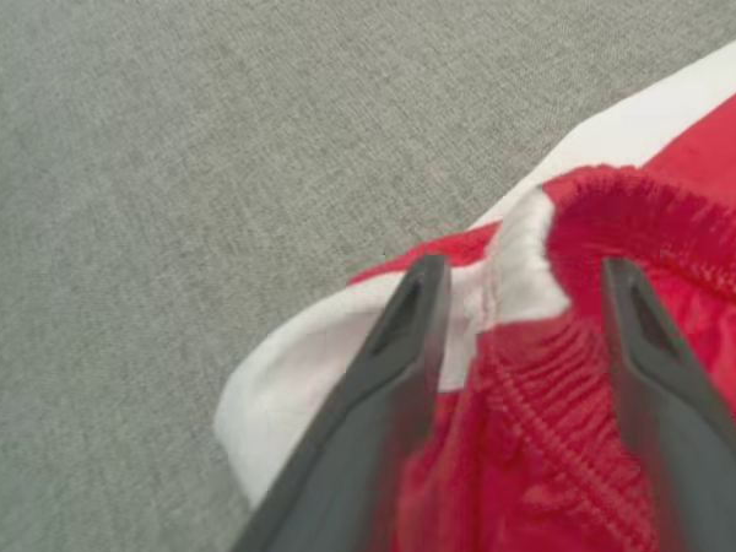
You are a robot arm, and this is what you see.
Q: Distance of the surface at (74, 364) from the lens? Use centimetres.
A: It's roughly 16.2 centimetres from the lens.
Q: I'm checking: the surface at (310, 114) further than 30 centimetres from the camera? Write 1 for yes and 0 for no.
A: 0
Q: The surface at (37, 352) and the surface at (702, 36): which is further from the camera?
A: The surface at (37, 352) is farther.
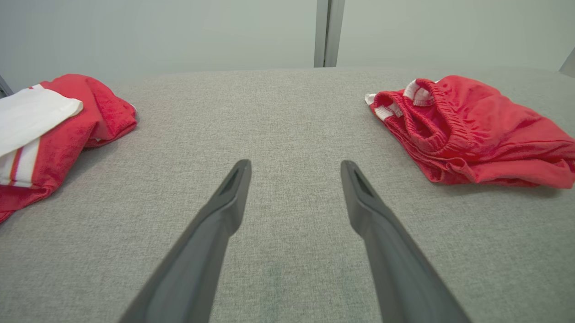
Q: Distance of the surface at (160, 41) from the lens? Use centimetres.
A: It's roughly 61.4 centimetres from the lens.
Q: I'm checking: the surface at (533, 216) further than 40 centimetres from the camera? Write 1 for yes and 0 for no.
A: 0
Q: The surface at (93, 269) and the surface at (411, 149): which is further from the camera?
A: The surface at (411, 149) is farther.
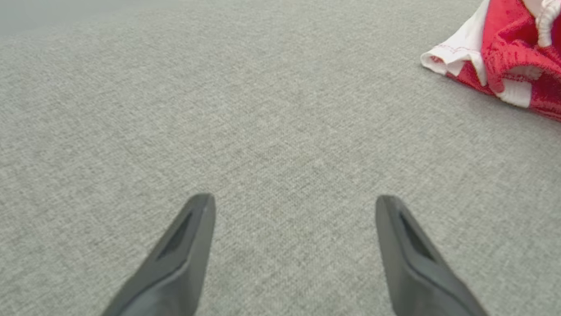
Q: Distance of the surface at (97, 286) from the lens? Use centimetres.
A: It's roughly 11.9 centimetres from the lens.
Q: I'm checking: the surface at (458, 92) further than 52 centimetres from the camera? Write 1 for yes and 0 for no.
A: 0
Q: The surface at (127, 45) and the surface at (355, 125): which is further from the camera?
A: The surface at (127, 45) is farther.
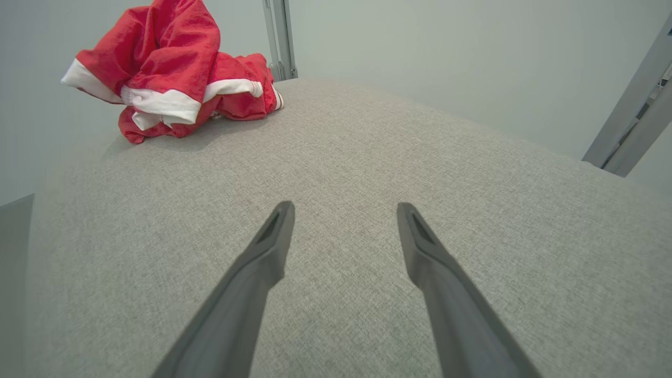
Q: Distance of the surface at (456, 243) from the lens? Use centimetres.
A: It's roughly 17.3 centimetres from the lens.
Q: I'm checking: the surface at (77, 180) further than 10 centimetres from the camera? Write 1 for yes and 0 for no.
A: 1
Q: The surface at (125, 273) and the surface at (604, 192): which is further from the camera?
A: The surface at (604, 192) is farther.
